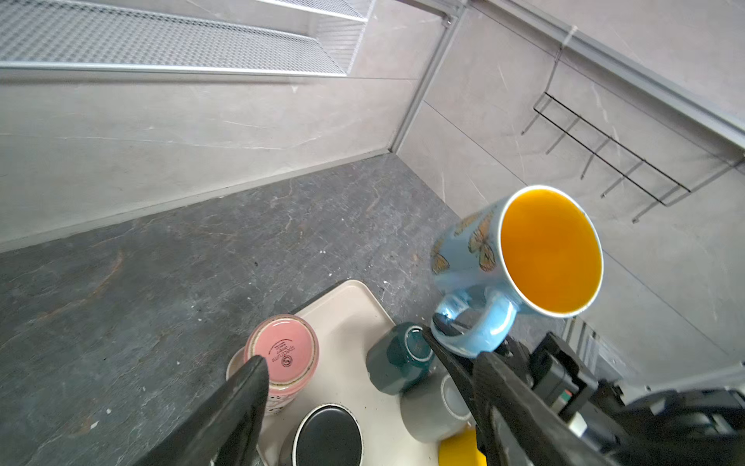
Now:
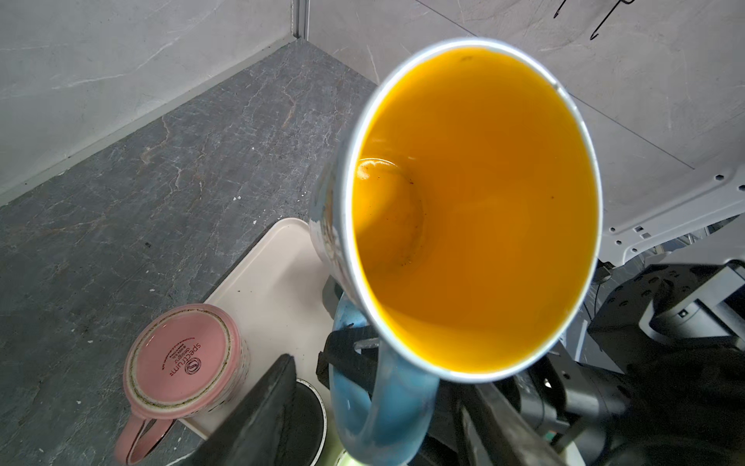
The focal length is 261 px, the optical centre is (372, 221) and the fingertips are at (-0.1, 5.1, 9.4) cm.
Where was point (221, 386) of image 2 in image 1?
[301, 385]
